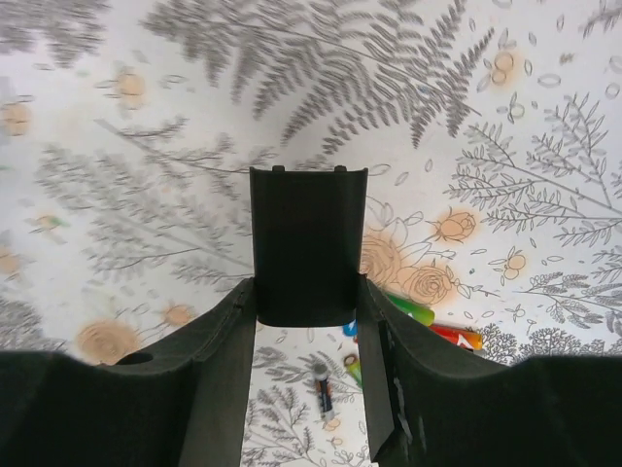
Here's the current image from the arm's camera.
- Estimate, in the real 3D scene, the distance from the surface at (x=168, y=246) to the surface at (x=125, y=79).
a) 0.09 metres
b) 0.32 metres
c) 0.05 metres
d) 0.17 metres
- a
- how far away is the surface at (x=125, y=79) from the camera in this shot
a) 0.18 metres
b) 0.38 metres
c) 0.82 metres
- a
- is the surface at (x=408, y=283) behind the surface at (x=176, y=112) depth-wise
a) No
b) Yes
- b
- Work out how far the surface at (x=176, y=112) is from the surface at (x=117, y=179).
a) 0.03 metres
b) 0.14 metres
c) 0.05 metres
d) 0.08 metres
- c
